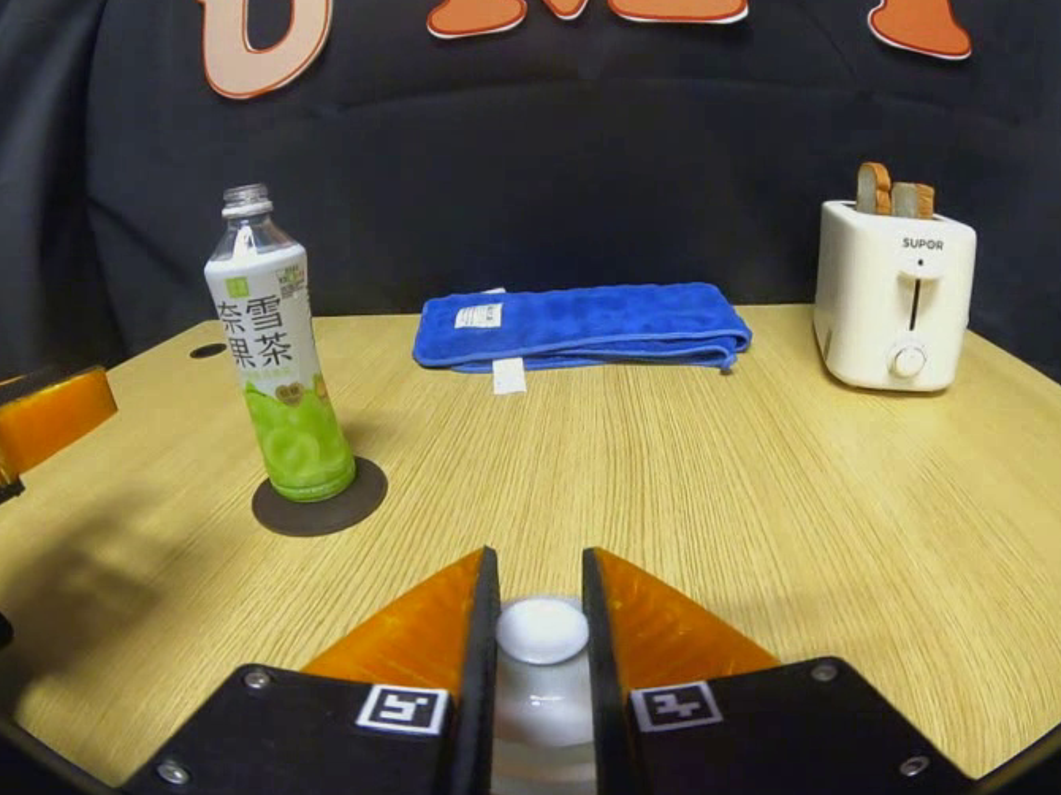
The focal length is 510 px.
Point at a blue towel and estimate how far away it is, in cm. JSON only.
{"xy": [623, 322], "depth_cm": 57.4}
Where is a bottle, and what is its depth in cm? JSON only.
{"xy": [255, 270], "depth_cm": 23.0}
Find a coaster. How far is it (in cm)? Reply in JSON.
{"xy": [306, 520], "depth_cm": 27.9}
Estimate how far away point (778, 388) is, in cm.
42.2
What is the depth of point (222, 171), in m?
0.69
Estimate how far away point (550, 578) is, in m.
0.23
